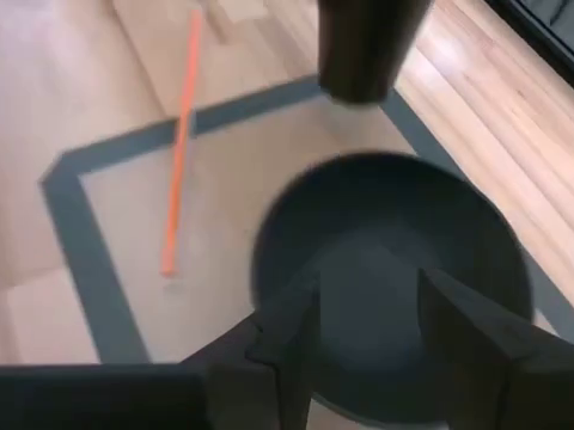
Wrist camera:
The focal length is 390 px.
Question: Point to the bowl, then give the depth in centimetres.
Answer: x=389, y=227, 26.1 cm

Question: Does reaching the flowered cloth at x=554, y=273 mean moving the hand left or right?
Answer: No flowered cloth in view

